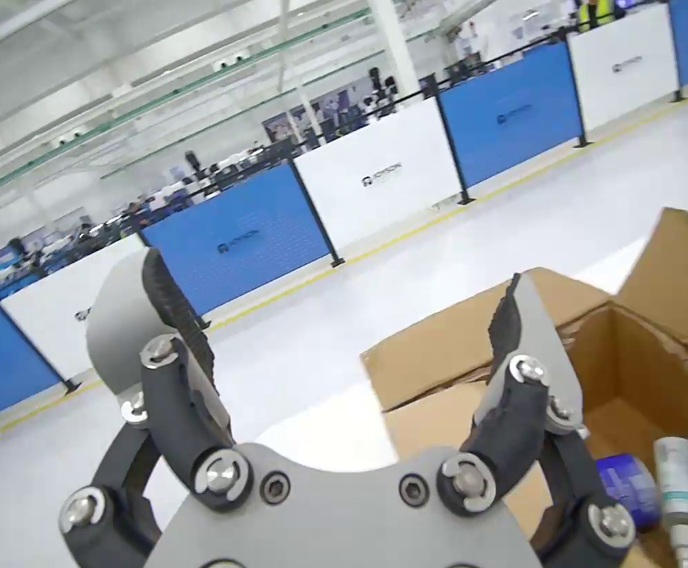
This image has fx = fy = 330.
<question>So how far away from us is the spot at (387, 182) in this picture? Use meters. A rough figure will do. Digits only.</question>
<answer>2.99</answer>
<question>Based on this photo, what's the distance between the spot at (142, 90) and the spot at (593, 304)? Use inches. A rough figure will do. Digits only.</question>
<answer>354</answer>
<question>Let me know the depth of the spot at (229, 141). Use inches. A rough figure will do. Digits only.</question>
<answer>308</answer>
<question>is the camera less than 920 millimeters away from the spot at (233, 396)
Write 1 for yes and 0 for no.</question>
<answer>0</answer>
